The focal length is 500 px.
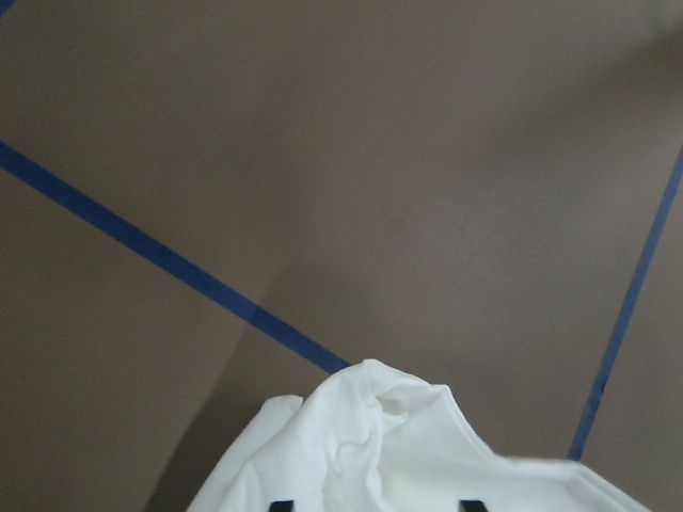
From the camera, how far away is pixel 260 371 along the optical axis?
0.25 meters

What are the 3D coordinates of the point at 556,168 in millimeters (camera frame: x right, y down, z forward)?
(144, -61, 333)

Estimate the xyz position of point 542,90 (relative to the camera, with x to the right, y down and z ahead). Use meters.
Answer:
(0.136, -0.115, 0.337)

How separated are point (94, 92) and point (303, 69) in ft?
0.36

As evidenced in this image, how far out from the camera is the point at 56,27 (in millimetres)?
237

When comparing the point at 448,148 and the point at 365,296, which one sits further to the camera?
the point at 448,148

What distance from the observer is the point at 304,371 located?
10.18 inches

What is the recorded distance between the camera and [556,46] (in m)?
0.35

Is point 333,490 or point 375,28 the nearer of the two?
point 333,490

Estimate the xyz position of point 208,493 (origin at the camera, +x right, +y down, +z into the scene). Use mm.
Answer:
(-60, 105, 222)

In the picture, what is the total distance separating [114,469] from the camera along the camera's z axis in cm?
22.2

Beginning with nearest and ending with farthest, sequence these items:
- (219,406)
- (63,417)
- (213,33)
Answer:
(63,417)
(219,406)
(213,33)

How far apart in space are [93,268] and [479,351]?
0.21 meters

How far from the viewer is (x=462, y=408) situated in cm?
28.7

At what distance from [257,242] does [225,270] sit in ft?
0.07

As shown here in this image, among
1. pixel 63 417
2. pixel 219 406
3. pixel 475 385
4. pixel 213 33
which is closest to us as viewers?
pixel 63 417

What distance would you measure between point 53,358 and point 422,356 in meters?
0.18

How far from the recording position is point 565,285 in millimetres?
323

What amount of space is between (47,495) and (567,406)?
287 mm

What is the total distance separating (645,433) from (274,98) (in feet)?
1.05

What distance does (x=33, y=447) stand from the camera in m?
0.21

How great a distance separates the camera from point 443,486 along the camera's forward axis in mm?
255

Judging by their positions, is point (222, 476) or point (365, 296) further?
point (365, 296)
